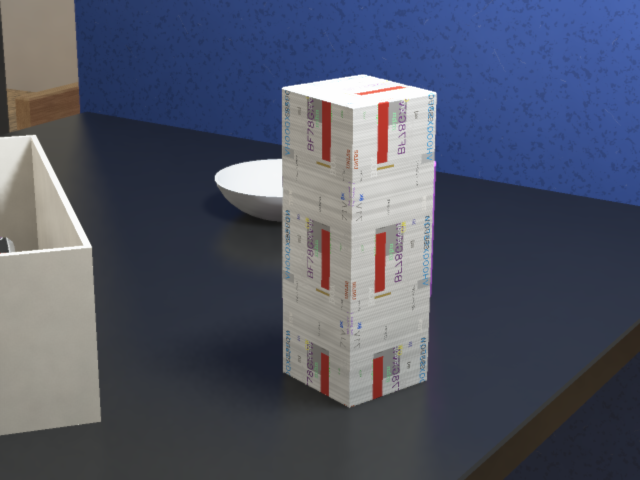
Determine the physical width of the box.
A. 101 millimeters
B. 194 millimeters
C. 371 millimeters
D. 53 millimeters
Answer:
A
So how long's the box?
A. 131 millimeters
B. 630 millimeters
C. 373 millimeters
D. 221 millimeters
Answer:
D
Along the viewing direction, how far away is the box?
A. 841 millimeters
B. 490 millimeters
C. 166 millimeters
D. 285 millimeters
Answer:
A
